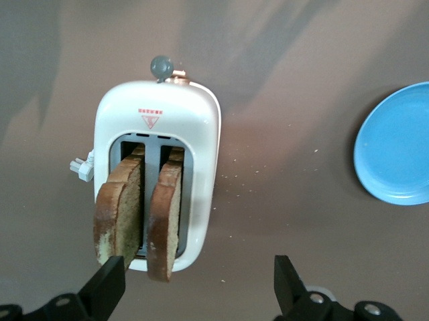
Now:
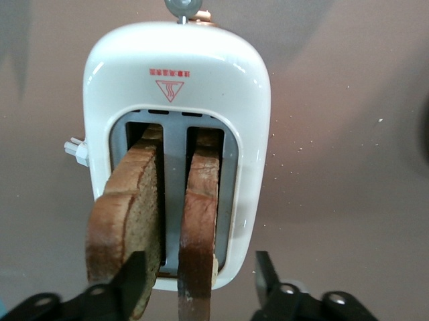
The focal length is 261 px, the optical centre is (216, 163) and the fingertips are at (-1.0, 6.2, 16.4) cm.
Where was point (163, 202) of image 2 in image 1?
[143, 199]
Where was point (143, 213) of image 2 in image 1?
[130, 200]
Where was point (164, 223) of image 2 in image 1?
[143, 216]
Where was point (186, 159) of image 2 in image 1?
[159, 167]
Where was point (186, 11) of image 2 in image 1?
[163, 75]
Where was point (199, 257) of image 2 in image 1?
[160, 219]
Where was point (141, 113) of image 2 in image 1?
[131, 135]
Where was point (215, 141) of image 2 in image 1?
[181, 157]
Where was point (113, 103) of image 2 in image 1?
[114, 128]
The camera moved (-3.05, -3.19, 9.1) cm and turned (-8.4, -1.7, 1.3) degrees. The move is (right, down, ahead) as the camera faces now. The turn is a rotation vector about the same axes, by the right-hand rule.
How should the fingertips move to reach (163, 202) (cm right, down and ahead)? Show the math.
Same point in image 1: (143, 199)
Lens distortion: small
Without the rotation = (143, 199) rotated by (8.4, 1.7, -1.3) degrees = (152, 162)
Shift in y = 162 - 202 = -40 px
Pixels from centre = 162 - 163 = -1 px
Depth = (focal length * move down - pixels from centre * move ahead) / shift = (261 * (-3.19) - (-1) * 9.1) / (-40) = (-832.59 - (-9.1)) / (-40) = -823.49 / (-40) = 20.6 cm
Right of the camera = (x - centre x) * depth / focal length = (163 - 216) * 20.6 / 261 = -4.2 cm
Down from the camera = (y - centre y) * depth / focal length = (202 - 163) * 20.6 / 261 = 3.1 cm
Offset = (right, down, depth) - fingertips = (-4.2, 3.1, 20.6) - (-1.0, 6.2, 16.4) = (-3.2, -3.1, 4.2) cm
Between the fingers? no
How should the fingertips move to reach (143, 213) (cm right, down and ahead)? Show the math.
Same point in image 1: (130, 200)
Lens distortion: small
Without the rotation = (130, 200) rotated by (8.4, 1.7, -1.3) degrees = (140, 163)
Shift in y = 163 - 213 = -50 px
Pixels from centre = 163 - 163 = 0 px
Depth = (focal length * move down - pixels from centre * move ahead) / shift = (261 * (-3.19) - 0 * 9.1) / (-50) = (-832.59 - 0) / (-50) = -832.59 / (-50) = 16.7 cm
Right of the camera = (x - centre x) * depth / focal length = (143 - 216) * 16.7 / 261 = -4.7 cm
Down from the camera = (y - centre y) * depth / focal length = (213 - 163) * 16.7 / 261 = 3.2 cm
Offset = (right, down, depth) - fingertips = (-4.7, 3.2, 16.7) - (-1.0, 6.2, 16.4) = (-3.7, -3.0, 0.3) cm
Between the fingers? no
